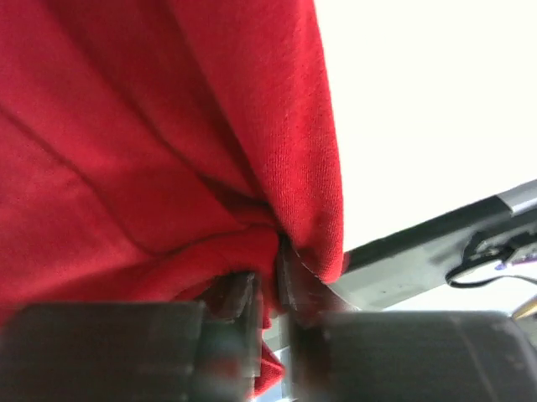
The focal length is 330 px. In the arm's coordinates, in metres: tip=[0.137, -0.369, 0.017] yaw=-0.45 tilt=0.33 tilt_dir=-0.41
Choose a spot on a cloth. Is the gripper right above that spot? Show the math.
Cloth: pixel (169, 137)
Going straight down, the gripper lands at: (263, 228)
Gap right in the picture ≈ -0.029 m
Gap up in the picture ≈ 0.060 m
Picture right, in the arm's axes = (cos(yaw), sin(yaw)) = (cos(-0.45), sin(-0.45)) = (0.900, -0.435)
Picture up, in the arm's axes = (-sin(yaw), cos(yaw)) = (0.435, 0.900)
Move = gap right × picture right + gap up × picture up = -0.029 × (0.900, -0.435) + 0.060 × (0.435, 0.900) = (0.000, 0.067) m
Target = tip + move = (0.137, -0.369) + (0.000, 0.067) = (0.137, -0.302) m
Length of the move = √(0.000² + 0.067²) = 0.067 m
Lined up (within 0.02 m)? 0.067 ≥ 0.02, so no
